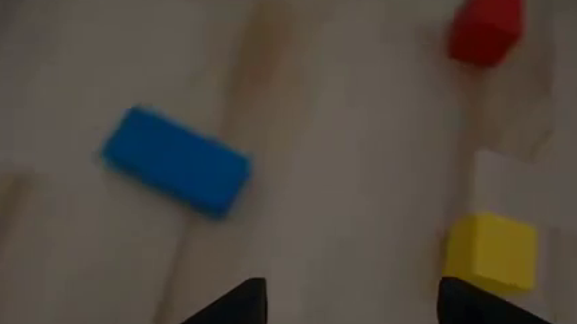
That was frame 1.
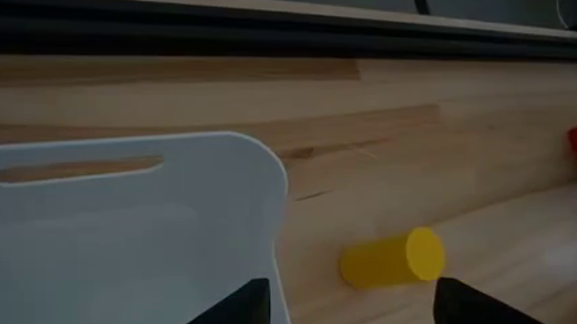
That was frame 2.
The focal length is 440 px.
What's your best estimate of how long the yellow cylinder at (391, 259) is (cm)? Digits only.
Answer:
6.7
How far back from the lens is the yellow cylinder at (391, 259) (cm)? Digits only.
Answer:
23.8
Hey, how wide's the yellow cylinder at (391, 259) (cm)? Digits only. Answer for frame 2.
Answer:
2.8
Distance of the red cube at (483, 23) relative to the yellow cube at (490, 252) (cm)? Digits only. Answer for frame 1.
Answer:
12.9
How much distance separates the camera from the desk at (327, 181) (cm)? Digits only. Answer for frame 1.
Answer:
22.2
